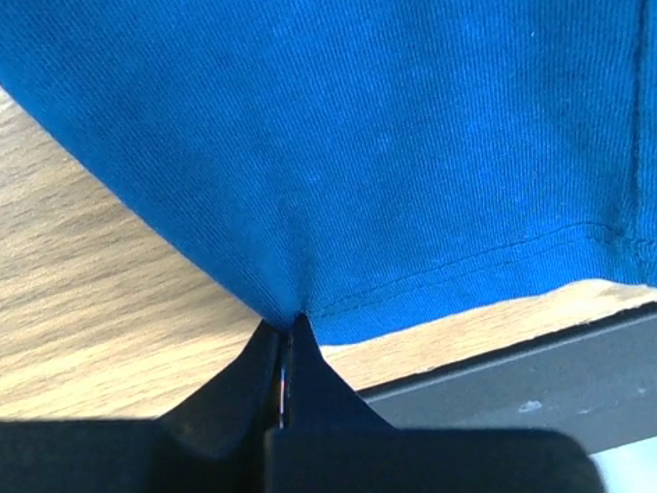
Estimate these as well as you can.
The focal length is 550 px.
How far away from the viewer does the spot at (600, 307) sit?
=> 180mm
Has the spot at (326, 67) got more than 70mm of space between it and the camera?
=> yes
please estimate depth for the spot at (586, 411)
=> 243mm
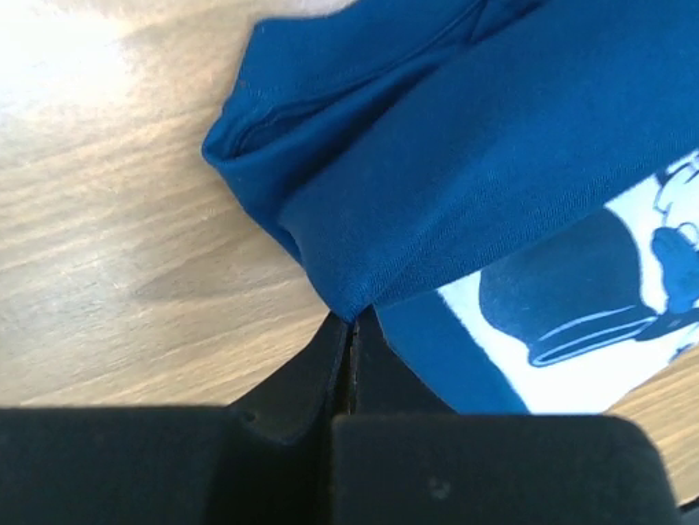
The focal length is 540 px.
How far away from the viewer does the spot at (585, 283) sit?
=> 184mm
Has the spot at (477, 36) got more than 90mm of space between it and the camera?
=> yes
please estimate depth for the spot at (679, 99)
=> 153mm
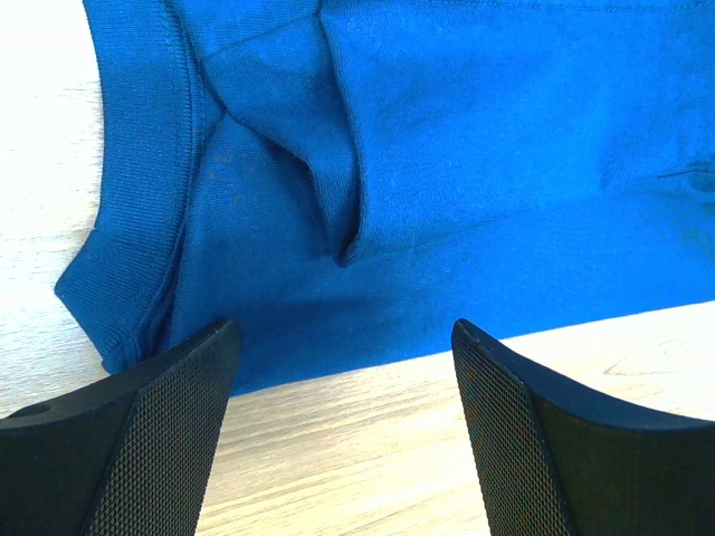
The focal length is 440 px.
How far away from the viewer does the spot at (516, 39) sit?
=> 145mm
Has the spot at (58, 122) got more than 59mm of space between it and the camera?
=> yes
please estimate depth for the spot at (105, 72)
=> 117mm
